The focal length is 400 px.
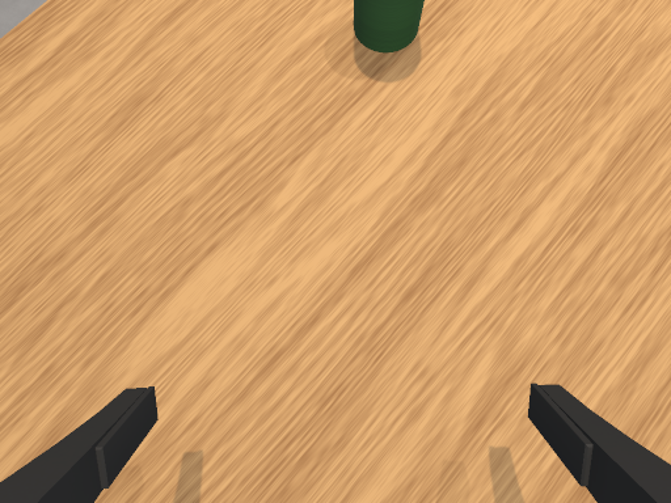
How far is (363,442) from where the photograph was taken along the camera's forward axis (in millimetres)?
161

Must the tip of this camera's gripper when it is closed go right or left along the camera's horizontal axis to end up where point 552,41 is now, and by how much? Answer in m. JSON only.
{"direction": "right", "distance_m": 0.107}

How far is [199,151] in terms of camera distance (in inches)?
7.65

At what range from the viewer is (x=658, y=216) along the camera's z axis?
0.178 meters

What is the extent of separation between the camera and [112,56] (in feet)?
0.686

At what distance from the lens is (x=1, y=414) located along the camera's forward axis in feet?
0.554

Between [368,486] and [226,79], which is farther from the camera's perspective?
[226,79]

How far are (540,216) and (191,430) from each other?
17.6 cm

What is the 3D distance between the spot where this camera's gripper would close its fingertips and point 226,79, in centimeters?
16.7

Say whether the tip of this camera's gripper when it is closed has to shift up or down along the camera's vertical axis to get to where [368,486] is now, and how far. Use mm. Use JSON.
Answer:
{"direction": "down", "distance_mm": 48}

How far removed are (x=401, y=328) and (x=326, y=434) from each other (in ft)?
0.173

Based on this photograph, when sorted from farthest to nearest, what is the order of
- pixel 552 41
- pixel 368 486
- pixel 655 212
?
pixel 552 41, pixel 655 212, pixel 368 486

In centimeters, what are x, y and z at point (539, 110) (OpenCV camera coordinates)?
(9.8, -6.8, 19.2)

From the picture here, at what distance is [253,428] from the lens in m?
0.164

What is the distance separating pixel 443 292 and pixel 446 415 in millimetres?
50

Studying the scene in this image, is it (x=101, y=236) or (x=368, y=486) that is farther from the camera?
(x=101, y=236)

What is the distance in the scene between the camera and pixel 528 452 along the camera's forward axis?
0.158m

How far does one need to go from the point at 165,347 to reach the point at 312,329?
0.210ft

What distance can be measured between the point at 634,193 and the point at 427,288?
10.4cm

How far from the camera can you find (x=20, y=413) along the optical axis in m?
0.169

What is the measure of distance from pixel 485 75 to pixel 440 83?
0.022 metres

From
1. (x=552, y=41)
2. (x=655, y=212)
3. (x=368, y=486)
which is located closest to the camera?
(x=368, y=486)

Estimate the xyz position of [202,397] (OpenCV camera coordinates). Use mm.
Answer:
(-56, 61, 167)

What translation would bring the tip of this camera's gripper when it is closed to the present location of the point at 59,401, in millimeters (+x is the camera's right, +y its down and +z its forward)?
(-118, 19, 51)

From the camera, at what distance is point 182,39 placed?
0.210 metres

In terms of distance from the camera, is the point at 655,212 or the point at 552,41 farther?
the point at 552,41

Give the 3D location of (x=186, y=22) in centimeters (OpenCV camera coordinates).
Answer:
(-7.9, -12.1, 21.2)
